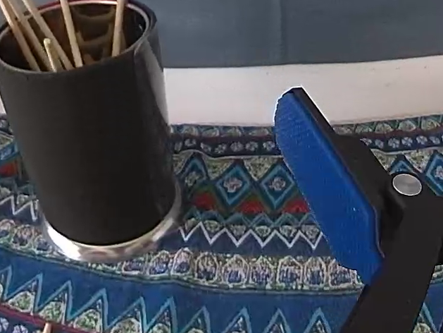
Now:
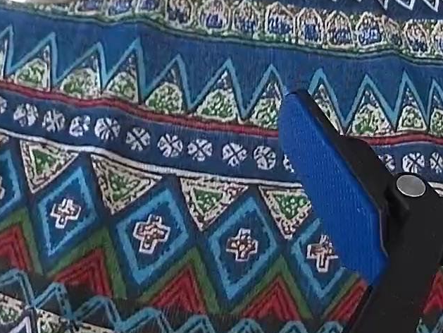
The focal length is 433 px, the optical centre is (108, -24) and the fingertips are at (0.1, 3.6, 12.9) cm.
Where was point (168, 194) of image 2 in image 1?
out of view
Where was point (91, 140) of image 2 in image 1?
out of view
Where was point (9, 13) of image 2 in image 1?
[67, 270]
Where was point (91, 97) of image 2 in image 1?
out of view
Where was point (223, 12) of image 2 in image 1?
[243, 268]
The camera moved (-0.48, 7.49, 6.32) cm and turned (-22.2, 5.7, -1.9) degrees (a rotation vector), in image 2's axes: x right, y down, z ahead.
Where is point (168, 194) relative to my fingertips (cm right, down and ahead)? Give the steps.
In image 1: out of view, so can't triangulate
Depth ≈ 16.3 cm
Right of the camera ≈ 2.5 cm
Down from the camera ≈ 9.1 cm
From the fingertips = (right, down, depth) - fingertips = (2.5, 9.1, 16.3) - (0.1, 3.6, 12.9) = (2.4, 5.5, 3.4) cm
Would closing now pinch that exact spot? no
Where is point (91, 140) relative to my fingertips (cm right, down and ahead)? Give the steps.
In image 1: out of view, so can't triangulate
Depth ≈ 18.4 cm
Right of the camera ≈ -0.8 cm
Down from the camera ≈ 7.3 cm
From the fingertips = (right, down, depth) - fingertips = (-0.8, 7.3, 18.4) - (0.1, 3.6, 12.9) = (-0.9, 3.7, 5.5) cm
Would closing now pinch that exact spot? no
